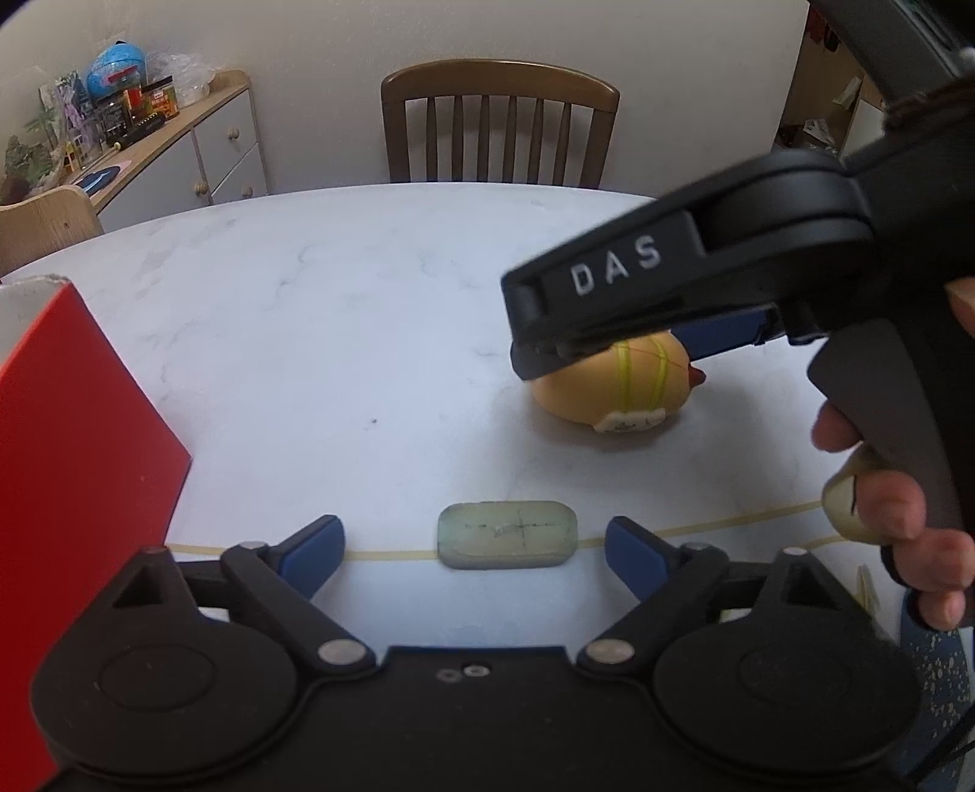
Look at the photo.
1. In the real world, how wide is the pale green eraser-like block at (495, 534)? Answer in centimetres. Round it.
2 cm.
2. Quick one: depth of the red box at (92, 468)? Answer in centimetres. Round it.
11 cm.
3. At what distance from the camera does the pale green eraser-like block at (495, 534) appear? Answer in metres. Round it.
0.15 m.
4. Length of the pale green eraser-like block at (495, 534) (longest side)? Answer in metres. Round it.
0.05 m.
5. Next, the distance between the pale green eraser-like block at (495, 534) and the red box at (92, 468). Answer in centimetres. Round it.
14 cm.
